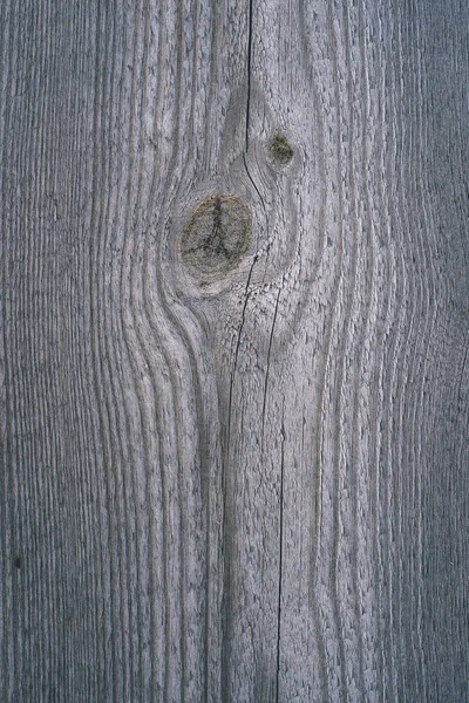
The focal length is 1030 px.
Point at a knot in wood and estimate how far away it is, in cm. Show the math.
Location: (216, 237)
Endpoints: (198, 281), (232, 196)
Apparent size = √((232 − 198)² + (281 − 196)²) = 92 px
Actual size ≈ 3.1 cm
Distance from the camera = focal length × actual size / apparent size = 1030 × 3.1 / 92 = 34.7 cm
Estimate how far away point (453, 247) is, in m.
0.358
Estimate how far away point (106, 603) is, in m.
0.359
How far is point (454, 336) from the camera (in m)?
0.361
